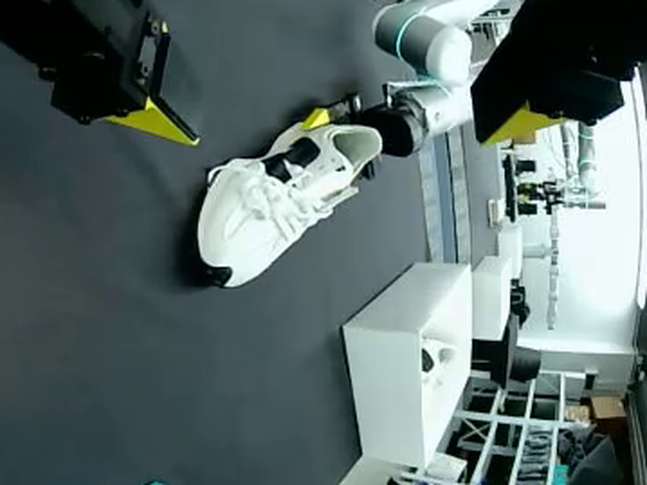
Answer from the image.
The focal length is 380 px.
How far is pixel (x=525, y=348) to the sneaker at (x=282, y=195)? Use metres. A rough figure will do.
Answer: 4.7 m
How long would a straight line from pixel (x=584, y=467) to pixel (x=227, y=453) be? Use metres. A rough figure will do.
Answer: 3.5 m
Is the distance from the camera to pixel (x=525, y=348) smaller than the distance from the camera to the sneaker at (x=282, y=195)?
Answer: no
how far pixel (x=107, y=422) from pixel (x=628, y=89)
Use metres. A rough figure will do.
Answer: 5.2 m
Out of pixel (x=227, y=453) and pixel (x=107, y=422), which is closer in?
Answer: pixel (x=107, y=422)
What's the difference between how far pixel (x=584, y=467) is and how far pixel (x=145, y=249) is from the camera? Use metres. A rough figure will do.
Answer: 2.0 m
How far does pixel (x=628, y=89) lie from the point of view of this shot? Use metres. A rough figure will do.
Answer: 3.2 m
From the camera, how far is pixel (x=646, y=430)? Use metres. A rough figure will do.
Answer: 2.8 m
